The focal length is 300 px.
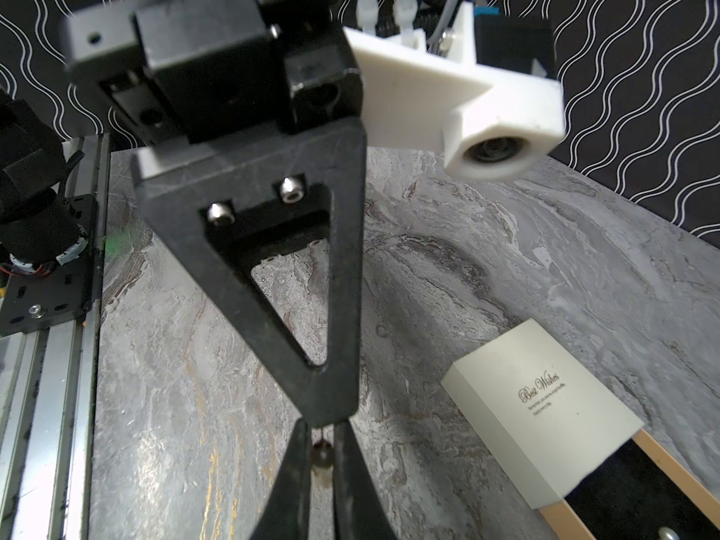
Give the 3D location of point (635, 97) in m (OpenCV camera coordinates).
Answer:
(0.416, -0.247, 0.510)

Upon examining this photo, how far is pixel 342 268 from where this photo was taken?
0.286 ft

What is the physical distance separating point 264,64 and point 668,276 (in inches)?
19.99

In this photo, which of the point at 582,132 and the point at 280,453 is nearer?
the point at 280,453

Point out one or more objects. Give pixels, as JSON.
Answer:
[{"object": "open tray", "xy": [691, 482]}]

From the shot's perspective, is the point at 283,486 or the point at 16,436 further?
the point at 16,436

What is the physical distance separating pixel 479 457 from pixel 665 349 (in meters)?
0.227

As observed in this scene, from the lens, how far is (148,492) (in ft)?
0.630

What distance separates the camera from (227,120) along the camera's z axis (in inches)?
3.02

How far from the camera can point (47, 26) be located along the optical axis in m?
0.389

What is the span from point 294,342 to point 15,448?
0.273 meters

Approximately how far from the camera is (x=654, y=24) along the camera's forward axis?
47.1 cm

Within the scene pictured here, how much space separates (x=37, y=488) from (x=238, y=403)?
136mm

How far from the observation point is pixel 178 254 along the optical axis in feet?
0.255

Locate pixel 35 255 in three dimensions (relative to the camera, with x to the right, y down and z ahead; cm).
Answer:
(-32.9, -1.4, 26.8)

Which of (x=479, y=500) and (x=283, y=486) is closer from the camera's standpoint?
(x=283, y=486)

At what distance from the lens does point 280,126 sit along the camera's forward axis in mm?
83

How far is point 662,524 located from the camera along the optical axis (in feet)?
0.696
